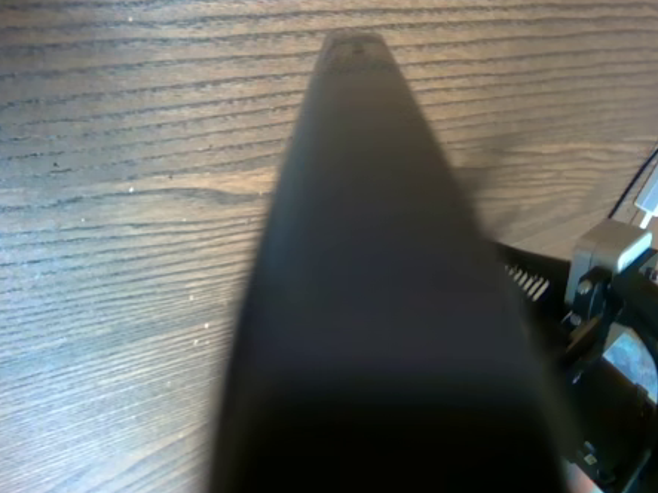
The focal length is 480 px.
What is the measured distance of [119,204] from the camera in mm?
181

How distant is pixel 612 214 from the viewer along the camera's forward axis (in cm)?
49.4

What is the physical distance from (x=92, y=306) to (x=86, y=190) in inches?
2.09

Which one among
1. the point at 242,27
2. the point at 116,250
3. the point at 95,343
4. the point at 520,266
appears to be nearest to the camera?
the point at 242,27

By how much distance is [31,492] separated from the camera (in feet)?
0.786

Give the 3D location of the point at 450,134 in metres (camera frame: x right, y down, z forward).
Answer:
(0.068, -0.063, 0.268)

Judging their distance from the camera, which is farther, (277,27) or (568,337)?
(568,337)

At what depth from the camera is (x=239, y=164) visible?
0.659 feet

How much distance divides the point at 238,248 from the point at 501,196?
203mm

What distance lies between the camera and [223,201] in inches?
8.13

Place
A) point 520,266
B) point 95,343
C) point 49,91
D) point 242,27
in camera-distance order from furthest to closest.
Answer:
1. point 520,266
2. point 95,343
3. point 242,27
4. point 49,91

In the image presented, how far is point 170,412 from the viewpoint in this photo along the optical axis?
0.264 meters

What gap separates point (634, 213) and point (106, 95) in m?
0.570

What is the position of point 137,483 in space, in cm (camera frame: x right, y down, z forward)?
(-11.1, 13.8, 28.5)

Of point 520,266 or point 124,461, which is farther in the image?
point 520,266

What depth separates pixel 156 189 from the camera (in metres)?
0.186

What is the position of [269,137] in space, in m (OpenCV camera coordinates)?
(-0.024, -0.045, 0.202)

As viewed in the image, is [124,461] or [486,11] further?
[124,461]

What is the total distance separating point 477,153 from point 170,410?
0.231 metres

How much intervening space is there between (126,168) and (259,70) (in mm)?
60

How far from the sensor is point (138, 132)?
0.170 meters

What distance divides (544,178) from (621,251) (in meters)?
0.147

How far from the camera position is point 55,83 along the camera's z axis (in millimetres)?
148
